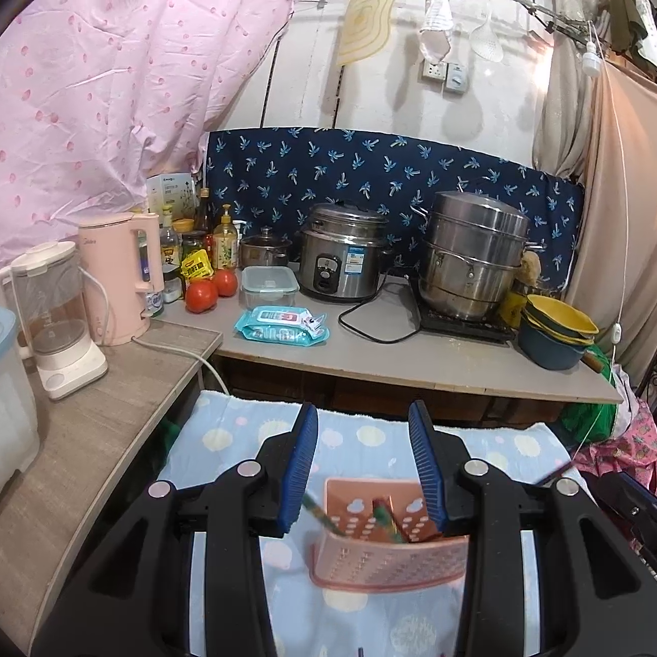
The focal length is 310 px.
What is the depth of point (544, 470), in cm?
44.4
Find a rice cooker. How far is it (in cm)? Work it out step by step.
Position in the image: (345, 249)
Endpoints: (340, 301), (348, 205)
Apparent size = √((348 - 340)² + (301 - 205)²) = 96 px
True size ≈ 27.0 cm
Distance from the camera = focal length × true size / apparent size = 310 × 27.0 / 96 = 87.2 cm
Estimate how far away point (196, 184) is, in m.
0.996
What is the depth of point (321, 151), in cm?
93.6
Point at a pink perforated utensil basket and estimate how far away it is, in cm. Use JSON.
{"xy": [362, 560], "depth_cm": 20.6}
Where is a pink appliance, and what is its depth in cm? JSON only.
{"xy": [109, 240], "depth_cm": 40.1}
